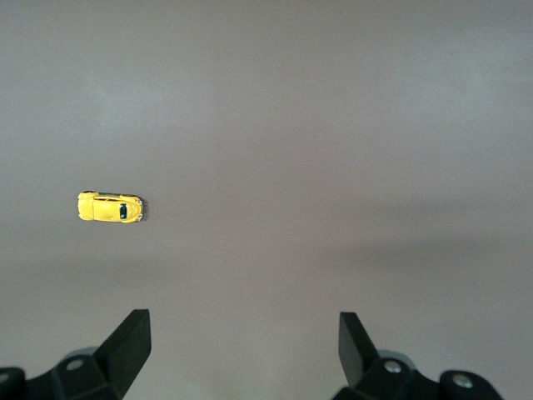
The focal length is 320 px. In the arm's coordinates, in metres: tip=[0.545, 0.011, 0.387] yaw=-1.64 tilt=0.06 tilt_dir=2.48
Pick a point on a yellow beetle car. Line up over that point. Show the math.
Yellow beetle car: at (108, 207)
Where the gripper would land: (267, 199)
Gap right in the picture ≈ -0.257 m
Gap up in the picture ≈ -0.008 m
Picture right, in the arm's axes = (cos(yaw), sin(yaw)) = (cos(-1.64), sin(-1.64)) = (-0.069, -0.998)
Picture up, in the arm's axes = (-sin(yaw), cos(yaw)) = (0.998, -0.069)
Move = gap right * picture right + gap up * picture up = -0.257 * (-0.069, -0.998) + (-0.008) * (0.998, -0.069) = (0.010, 0.257) m
Goal = tip + move = (0.545, 0.011) + (0.010, 0.257) = (0.555, 0.268) m
Distance to move = sqrt(0.010^2 + 0.257^2) = 0.257 m
Lined up before the move (within 0.02 m)? 0.257 >= 0.02, so no
